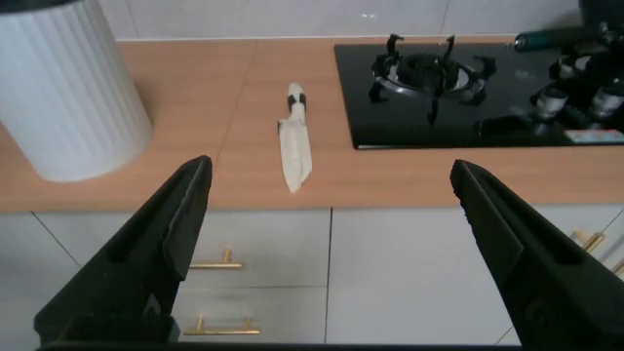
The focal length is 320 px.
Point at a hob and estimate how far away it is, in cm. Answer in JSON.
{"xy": [458, 97], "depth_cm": 58.6}
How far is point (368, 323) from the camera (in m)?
0.729
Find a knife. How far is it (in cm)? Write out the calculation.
Position in the image: (295, 146)
Edges: (280, 139), (308, 136)
Apparent size = √((308 - 280)² + (139 - 136)²) = 28 px
True size ≈ 4.2 cm
Distance from the camera = focal length · true size / apparent size = 320 · 4.2 / 28 = 48.0 cm
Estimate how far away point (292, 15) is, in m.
0.815
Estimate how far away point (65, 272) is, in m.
0.513
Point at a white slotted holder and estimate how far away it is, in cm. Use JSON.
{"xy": [67, 93], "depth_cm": 34.9}
